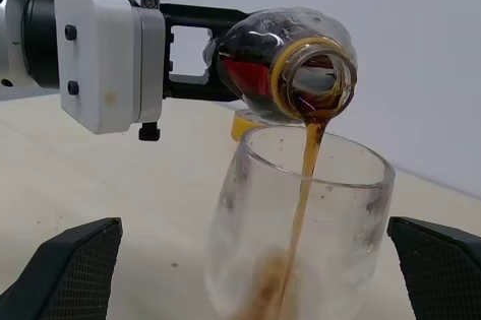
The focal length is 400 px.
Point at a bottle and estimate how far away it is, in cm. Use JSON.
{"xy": [286, 60], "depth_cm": 14.1}
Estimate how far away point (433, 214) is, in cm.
50.6
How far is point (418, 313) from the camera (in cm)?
9.0
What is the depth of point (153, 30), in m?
0.17
